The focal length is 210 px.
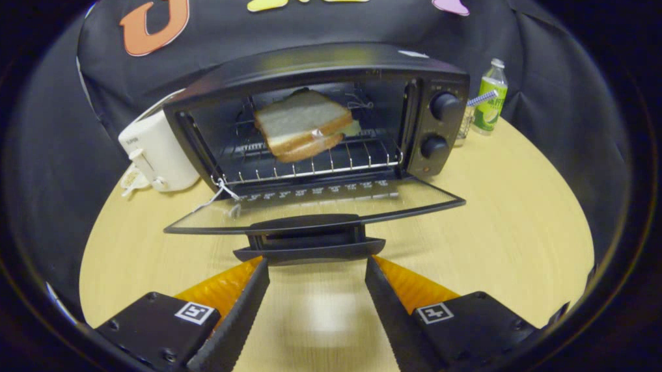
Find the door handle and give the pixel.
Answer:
(308, 248)

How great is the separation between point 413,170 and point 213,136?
0.911 feet

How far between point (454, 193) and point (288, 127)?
25.9cm

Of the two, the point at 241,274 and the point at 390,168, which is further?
the point at 390,168

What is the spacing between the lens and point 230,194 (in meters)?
0.27

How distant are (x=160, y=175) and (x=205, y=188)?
10.2 centimetres

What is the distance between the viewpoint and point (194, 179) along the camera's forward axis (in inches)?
13.01

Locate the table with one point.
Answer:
(516,213)

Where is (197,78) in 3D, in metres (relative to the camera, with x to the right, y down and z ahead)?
(-0.393, -0.365, 0.445)

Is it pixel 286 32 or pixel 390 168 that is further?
pixel 286 32

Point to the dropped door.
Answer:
[314,204]

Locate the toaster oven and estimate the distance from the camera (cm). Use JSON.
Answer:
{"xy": [320, 67], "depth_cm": 16.3}

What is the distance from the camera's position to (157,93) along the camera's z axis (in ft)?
1.42

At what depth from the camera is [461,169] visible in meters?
0.32

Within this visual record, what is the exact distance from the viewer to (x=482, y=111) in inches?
13.89

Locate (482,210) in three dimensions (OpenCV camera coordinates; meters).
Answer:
(0.230, 0.045, 0.254)

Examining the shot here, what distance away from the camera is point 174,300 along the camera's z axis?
0.206ft

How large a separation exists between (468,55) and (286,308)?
959 millimetres

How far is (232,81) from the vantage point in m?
0.17

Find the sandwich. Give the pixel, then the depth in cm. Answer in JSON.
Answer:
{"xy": [303, 125], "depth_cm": 22.4}

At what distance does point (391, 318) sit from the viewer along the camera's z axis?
0.08 metres

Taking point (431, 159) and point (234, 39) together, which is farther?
point (234, 39)
